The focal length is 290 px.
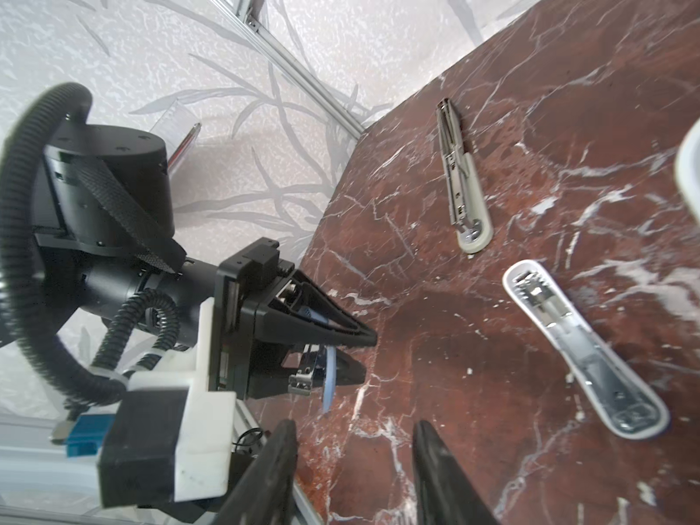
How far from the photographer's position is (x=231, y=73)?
72.2 cm

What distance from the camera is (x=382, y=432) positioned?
0.29m

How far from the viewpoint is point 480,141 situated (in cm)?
39.6

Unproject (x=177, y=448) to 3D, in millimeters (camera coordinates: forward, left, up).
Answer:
(109, 64, -65)

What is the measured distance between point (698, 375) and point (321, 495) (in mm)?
325

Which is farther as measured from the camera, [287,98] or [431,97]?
[287,98]

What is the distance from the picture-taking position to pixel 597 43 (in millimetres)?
319

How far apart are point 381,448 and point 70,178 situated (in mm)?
306

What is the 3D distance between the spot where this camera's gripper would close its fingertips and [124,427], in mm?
86

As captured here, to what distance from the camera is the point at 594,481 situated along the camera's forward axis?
16.6 centimetres

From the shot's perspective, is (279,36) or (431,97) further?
(279,36)

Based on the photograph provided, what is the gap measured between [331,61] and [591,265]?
73.5cm

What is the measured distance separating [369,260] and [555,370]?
0.993ft

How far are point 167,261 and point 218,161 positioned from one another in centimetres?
59.0

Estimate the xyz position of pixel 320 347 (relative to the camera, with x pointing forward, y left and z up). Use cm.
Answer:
(19.9, 2.0, -5.4)

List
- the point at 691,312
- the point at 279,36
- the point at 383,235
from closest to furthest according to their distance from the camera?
the point at 691,312
the point at 383,235
the point at 279,36

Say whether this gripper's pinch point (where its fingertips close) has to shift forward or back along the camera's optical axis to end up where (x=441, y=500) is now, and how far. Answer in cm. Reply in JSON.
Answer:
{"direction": "back", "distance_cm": 3.0}

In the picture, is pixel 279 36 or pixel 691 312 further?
pixel 279 36

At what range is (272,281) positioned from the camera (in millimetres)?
206

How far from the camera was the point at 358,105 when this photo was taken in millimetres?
822

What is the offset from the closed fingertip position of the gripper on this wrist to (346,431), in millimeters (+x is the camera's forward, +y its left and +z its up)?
(241, 3, -129)

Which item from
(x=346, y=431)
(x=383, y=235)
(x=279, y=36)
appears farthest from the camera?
(x=279, y=36)

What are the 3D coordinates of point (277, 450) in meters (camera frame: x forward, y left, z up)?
(0.077, 0.019, -0.046)

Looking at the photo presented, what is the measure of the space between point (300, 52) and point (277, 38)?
2.46 inches

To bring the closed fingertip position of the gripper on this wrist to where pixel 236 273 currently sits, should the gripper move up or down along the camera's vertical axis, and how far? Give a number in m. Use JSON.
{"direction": "up", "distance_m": 0.045}

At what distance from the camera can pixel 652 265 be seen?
0.19 metres

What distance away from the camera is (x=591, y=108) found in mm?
287
